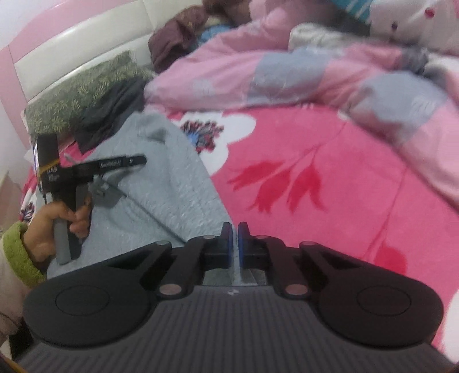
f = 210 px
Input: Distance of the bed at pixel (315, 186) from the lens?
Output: 10.1 in
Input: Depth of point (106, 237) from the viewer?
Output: 9.3 in
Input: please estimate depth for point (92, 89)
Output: 20.3 in
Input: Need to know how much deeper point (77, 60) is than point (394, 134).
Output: 15.3 in
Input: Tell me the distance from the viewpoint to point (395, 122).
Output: 9.9 in
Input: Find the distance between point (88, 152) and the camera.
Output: 18.7 in
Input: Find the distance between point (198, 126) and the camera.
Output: 16.6 in
